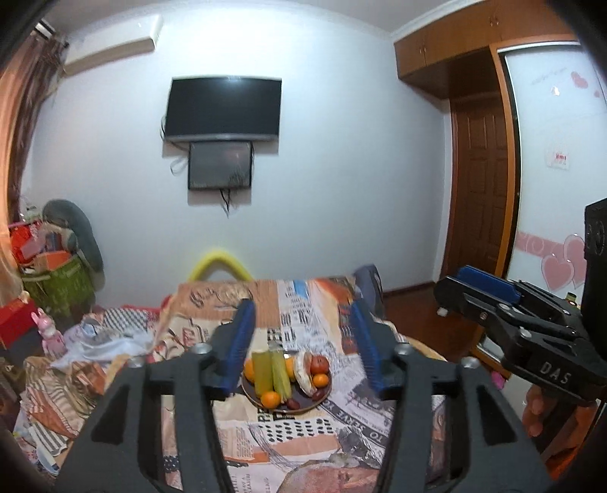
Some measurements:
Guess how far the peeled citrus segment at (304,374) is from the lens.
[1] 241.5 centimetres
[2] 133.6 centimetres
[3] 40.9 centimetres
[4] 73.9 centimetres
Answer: 3
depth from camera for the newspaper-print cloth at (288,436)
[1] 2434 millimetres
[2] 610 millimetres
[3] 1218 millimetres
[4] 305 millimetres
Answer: 4
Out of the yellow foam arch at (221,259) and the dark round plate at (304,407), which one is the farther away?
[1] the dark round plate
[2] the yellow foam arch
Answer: 2
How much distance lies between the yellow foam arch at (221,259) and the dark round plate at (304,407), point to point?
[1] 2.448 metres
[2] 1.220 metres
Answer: 2
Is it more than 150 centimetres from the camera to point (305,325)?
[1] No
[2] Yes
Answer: 1
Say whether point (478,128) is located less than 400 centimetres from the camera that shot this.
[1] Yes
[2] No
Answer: 1
